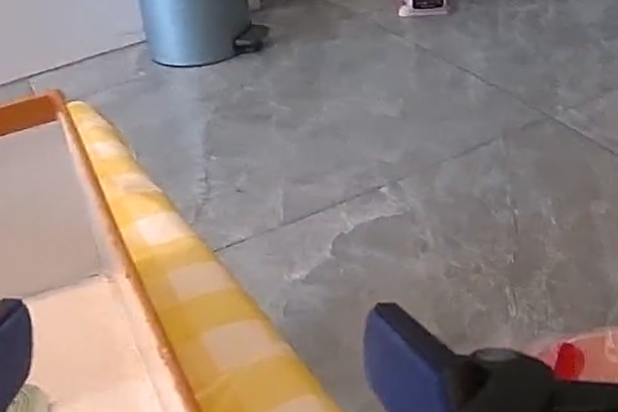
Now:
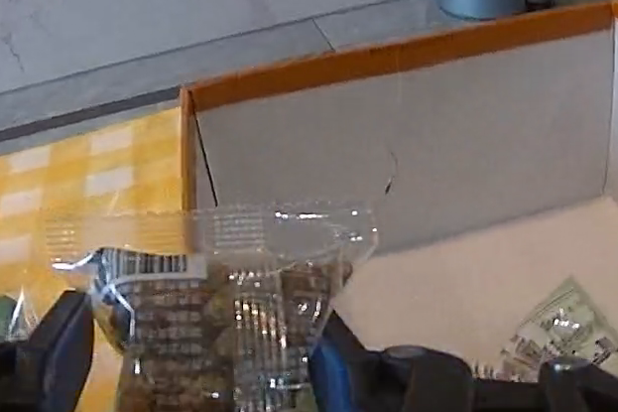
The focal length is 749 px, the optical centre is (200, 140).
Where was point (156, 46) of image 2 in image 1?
out of view
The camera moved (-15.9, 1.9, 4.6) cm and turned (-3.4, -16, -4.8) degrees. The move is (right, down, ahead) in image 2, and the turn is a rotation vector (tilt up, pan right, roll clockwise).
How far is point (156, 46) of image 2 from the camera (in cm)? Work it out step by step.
Match in image 1: out of view, so can't triangulate
Estimated depth ≈ 169.2 cm
